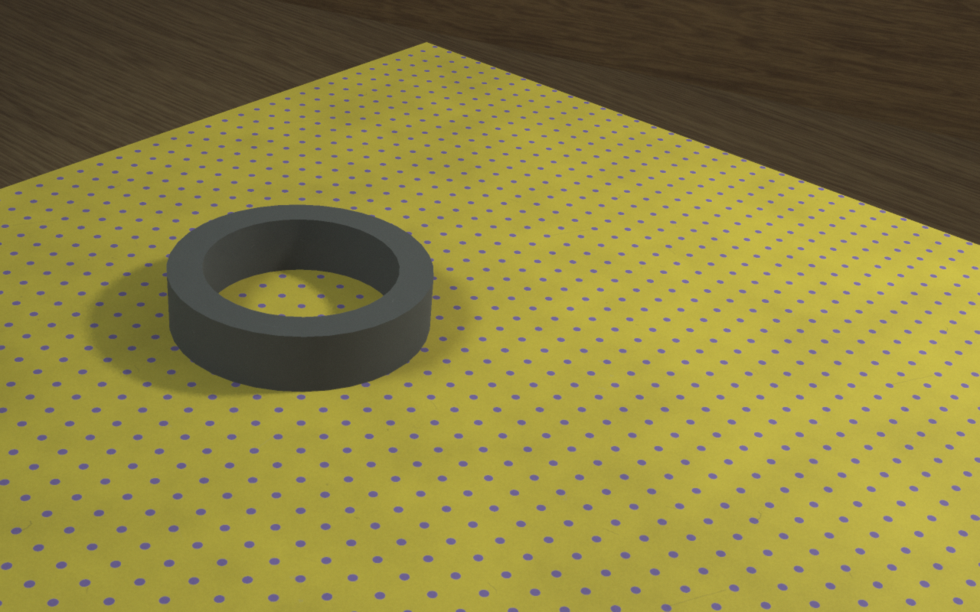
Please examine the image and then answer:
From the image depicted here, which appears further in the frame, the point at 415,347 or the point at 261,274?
the point at 261,274

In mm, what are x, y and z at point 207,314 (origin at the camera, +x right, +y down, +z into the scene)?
(-102, 3, 481)

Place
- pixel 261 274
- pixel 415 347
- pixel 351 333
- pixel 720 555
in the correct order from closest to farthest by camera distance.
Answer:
pixel 720 555 < pixel 351 333 < pixel 415 347 < pixel 261 274

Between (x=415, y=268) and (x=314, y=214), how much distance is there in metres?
0.06

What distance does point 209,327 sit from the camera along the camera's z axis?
48.1cm

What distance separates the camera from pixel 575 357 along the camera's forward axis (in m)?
0.52

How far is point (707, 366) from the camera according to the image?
0.52 m

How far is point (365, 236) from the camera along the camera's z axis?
54.4 cm

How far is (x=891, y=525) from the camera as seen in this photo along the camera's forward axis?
44.8cm

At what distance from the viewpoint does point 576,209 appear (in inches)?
24.84

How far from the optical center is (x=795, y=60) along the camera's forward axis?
113.84 inches

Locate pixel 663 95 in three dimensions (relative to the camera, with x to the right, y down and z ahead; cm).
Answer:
(38.2, -46.5, 292.4)

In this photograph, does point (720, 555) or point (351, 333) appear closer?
point (720, 555)

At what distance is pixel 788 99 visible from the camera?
2.94 metres

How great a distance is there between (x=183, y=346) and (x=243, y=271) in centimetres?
6.0

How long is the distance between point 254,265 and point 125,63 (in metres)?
2.42

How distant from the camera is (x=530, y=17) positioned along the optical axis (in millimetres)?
3046

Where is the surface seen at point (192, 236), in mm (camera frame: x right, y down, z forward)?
(-119, -28, 529)

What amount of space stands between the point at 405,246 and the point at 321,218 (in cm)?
4.0

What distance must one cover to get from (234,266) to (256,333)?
78 millimetres

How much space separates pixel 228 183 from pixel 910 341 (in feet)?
1.03

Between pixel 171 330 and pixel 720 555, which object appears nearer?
pixel 720 555

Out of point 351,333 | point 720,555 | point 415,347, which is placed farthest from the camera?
point 415,347
